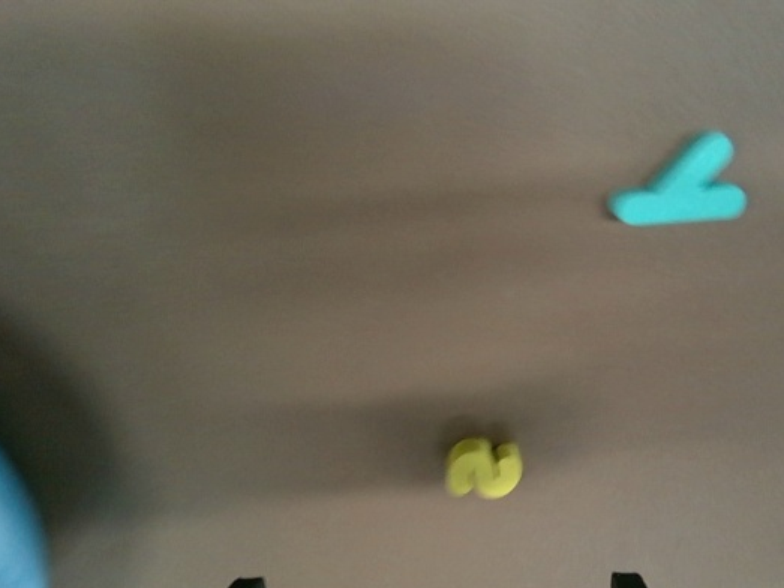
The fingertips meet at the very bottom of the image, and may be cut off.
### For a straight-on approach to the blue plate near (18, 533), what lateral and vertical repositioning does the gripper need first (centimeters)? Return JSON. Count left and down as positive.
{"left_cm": 12.6, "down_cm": -1.2}

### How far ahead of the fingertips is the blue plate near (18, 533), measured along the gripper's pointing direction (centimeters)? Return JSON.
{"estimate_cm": 0.7}

